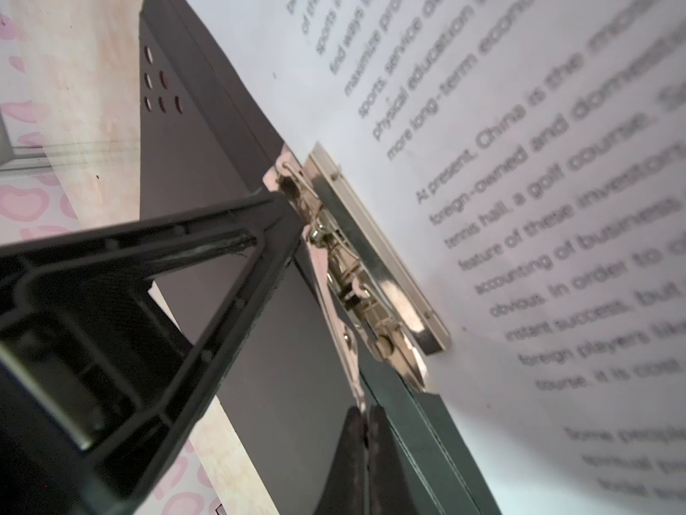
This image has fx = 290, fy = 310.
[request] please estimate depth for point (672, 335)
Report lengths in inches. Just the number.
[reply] 2.0
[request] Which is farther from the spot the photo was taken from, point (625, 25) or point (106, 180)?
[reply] point (106, 180)
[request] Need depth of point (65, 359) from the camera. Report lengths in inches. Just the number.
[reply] 2.9
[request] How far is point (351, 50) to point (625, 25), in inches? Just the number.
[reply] 2.1
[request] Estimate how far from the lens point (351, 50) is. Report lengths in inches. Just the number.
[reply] 2.8
